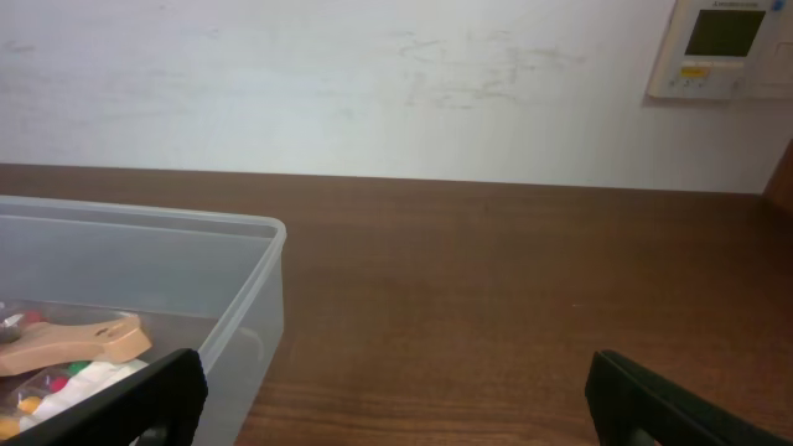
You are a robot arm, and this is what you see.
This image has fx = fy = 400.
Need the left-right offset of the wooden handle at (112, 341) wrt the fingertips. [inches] Left by 6.7in
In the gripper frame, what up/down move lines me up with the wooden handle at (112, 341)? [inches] Down by 3.7in
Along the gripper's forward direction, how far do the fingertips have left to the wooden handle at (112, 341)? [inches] 4.5in
